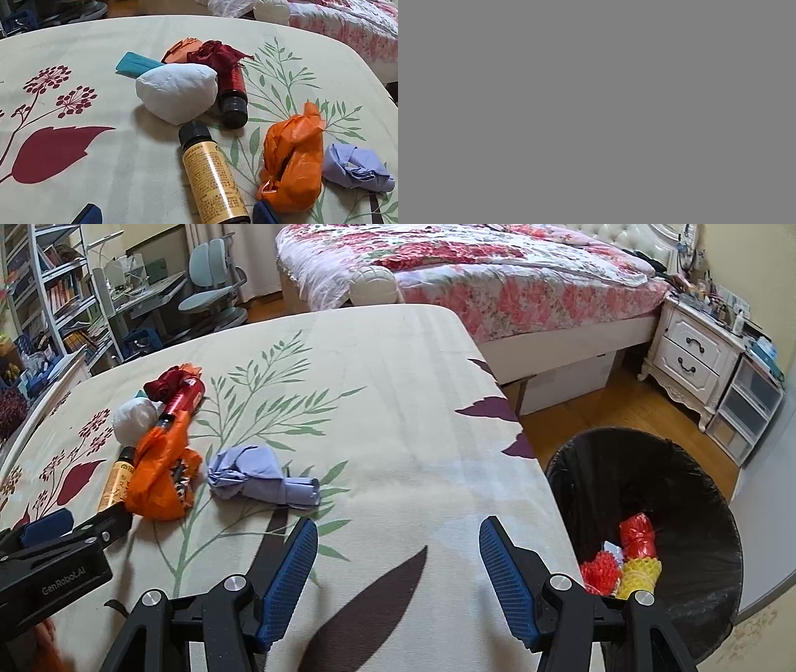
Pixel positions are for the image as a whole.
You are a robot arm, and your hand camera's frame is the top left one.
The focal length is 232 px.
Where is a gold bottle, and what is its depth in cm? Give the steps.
Position in the image: (215, 186)
Opposite edges: (190, 186), (231, 173)
Size in the image = √((231 − 190)² + (186 − 173)²) = 43 px
Real size ≈ 2.3 cm
Distance from the camera = focal length × real size ÷ size in the image = 232 × 2.3 ÷ 43 = 12.4 cm
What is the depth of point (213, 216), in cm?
10.7
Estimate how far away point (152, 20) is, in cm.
31.2
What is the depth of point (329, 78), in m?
0.223
